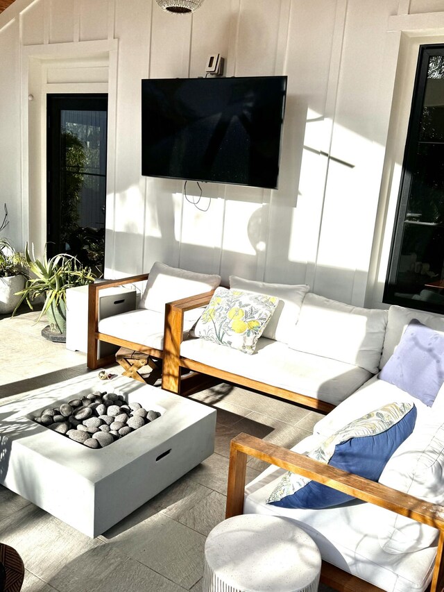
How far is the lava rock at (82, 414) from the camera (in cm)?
289.7
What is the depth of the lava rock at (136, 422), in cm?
286.3
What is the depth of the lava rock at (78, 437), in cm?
269.1
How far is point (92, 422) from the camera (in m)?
2.82
